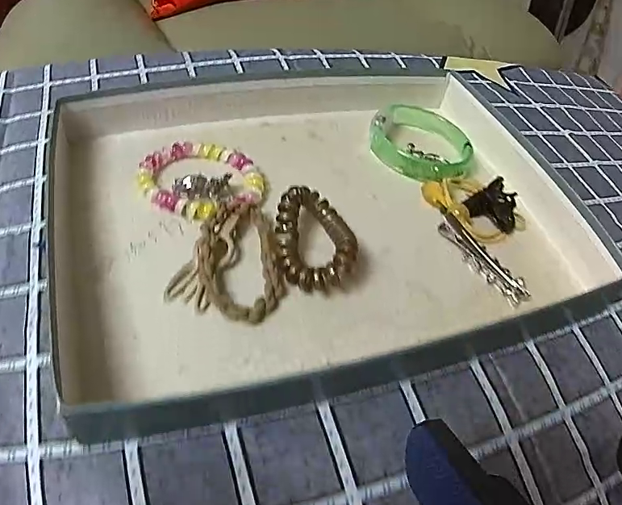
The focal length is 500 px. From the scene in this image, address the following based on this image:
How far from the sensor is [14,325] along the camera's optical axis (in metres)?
0.195

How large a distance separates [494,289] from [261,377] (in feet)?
0.445

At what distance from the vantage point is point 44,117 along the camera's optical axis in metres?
0.312

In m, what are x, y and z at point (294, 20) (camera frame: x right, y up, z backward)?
(-0.010, 0.352, -0.704)

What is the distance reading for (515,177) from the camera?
323mm

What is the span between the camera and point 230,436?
181 millimetres

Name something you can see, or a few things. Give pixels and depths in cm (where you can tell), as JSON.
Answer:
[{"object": "shallow tray", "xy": [271, 384], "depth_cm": 16.6}, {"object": "braided tan cord", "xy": [231, 275]}, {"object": "silver hair clip", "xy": [485, 263], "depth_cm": 26.2}, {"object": "green bangle", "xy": [420, 138]}, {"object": "pink-and-yellow bead bracelet", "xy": [200, 182]}, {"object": "brown coil bracelet", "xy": [315, 243]}]

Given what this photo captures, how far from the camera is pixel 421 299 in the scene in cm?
24.1

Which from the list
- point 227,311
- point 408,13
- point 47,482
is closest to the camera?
point 47,482

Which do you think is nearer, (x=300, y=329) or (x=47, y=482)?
(x=47, y=482)

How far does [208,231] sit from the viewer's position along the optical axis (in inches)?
9.35

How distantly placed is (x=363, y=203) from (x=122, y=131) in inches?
6.25

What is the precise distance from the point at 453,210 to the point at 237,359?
0.151 meters

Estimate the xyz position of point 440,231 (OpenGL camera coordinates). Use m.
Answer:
(0.074, 0.012, -0.276)

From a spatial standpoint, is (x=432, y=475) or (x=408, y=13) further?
(x=408, y=13)

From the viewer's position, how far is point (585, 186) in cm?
35.6

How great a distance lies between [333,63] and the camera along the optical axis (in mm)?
419

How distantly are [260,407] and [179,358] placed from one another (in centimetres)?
4.1
